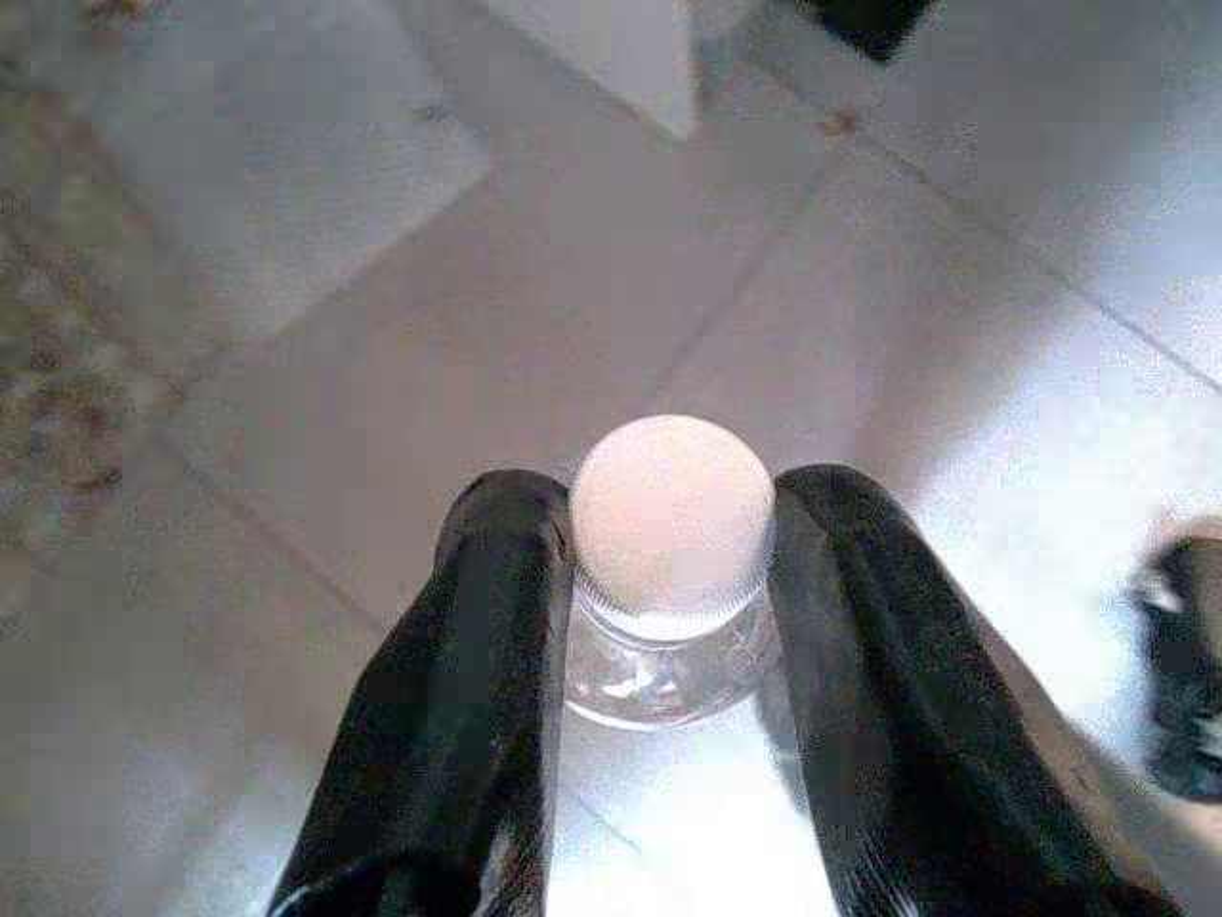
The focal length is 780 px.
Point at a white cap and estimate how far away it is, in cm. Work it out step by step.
Pixel: (673, 497)
Edge pixels: (672, 415), (672, 639)
Apparent span = 639 - 415 = 224 px
Real span ≈ 2.8 cm
Distance = focal length * real span / apparent span = 780 * 2.8 / 224 = 9.8 cm
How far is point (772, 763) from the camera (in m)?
0.613
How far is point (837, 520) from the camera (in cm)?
7.9
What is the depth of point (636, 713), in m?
0.118
